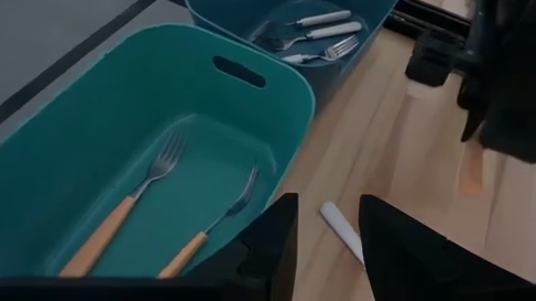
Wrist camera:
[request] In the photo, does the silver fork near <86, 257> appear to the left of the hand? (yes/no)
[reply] yes
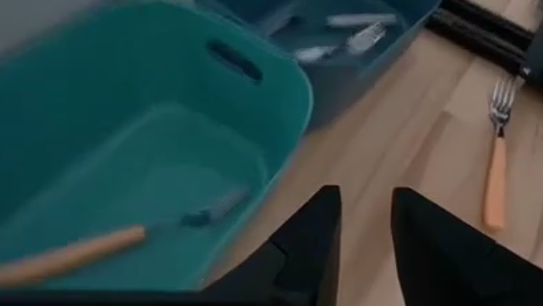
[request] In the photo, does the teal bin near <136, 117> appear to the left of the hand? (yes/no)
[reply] yes
